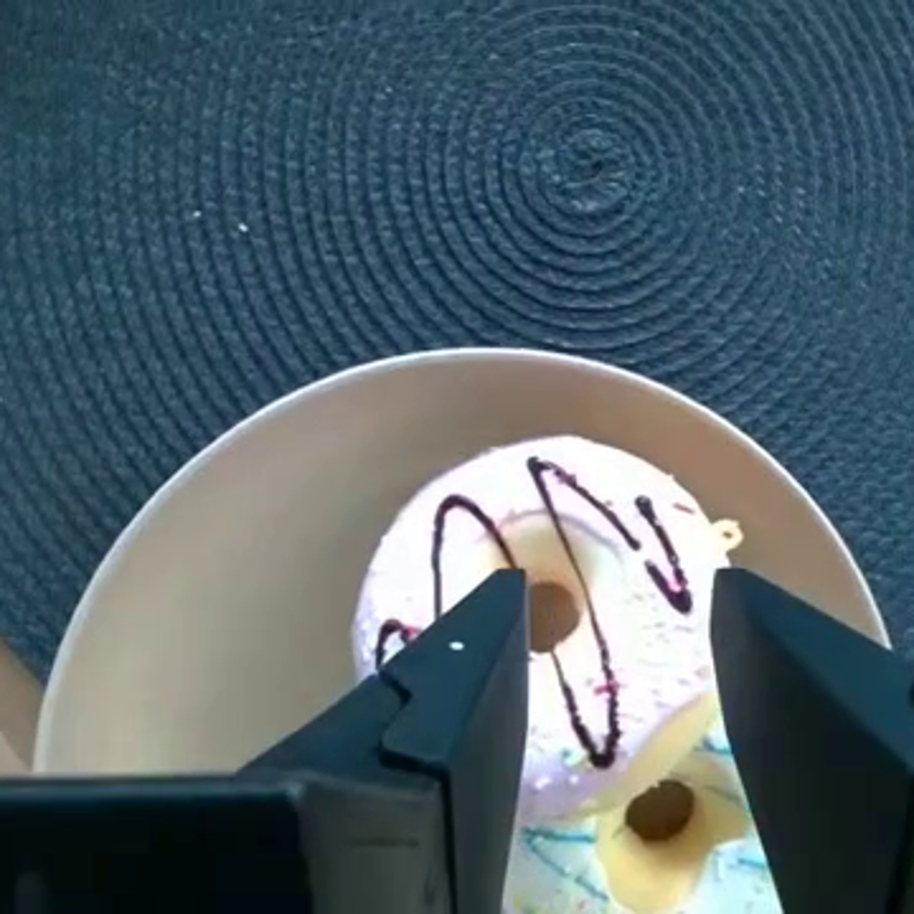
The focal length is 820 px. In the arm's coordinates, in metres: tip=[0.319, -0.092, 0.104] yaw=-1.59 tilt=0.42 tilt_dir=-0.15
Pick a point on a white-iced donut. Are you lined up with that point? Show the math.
White-iced donut: at (547, 610)
Where the gripper would land: (585, 567)
Gap right in the picture ≈ -0.008 m
Gap up in the picture ≈ -0.009 m
Picture right, in the arm's axes = (cos(yaw), sin(yaw)) = (cos(-1.59), sin(-1.59)) = (-0.019, -1.000)
Picture up, in the arm's axes = (-sin(yaw), cos(yaw)) = (1.000, -0.019)
Move = gap right × picture right + gap up × picture up = -0.008 × (-0.019, -1.000) + (-0.009) × (1.000, -0.019) = (-0.009, 0.008) m
Target = tip + move = (0.319, -0.092) + (-0.009, 0.008) = (0.310, -0.084) m
Length of the move = √((-0.009)² + 0.008²) = 0.012 m
Lined up (within 0.02 m)? 0.012 < 0.02, so yes
